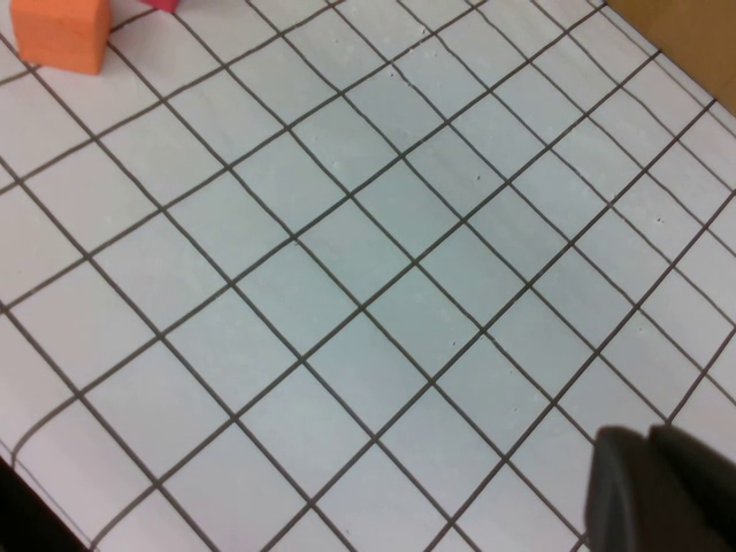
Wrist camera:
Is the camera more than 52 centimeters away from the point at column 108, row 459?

No

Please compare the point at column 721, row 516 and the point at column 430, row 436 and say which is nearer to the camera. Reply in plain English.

From the camera's viewpoint, the closer of the point at column 721, row 516 and the point at column 430, row 436 is the point at column 721, row 516.

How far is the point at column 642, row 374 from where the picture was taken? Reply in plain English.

The z-distance from the camera to the point at column 642, row 374 is 36.1 centimeters.

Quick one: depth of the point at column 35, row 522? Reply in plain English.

The point at column 35, row 522 is at a depth of 26.2 centimeters.

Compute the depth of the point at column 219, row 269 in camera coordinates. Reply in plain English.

The point at column 219, row 269 is at a depth of 31.9 centimeters.

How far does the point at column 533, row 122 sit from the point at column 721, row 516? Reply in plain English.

The direct distance between the point at column 721, row 516 and the point at column 533, row 122 works out to 35.0 centimeters.

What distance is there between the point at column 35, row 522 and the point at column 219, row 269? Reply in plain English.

Going straight from the point at column 35, row 522 to the point at column 219, row 269 covers 12.5 centimeters.

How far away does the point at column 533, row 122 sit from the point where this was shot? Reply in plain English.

The point at column 533, row 122 lies at roughly 40.8 centimeters from the camera.

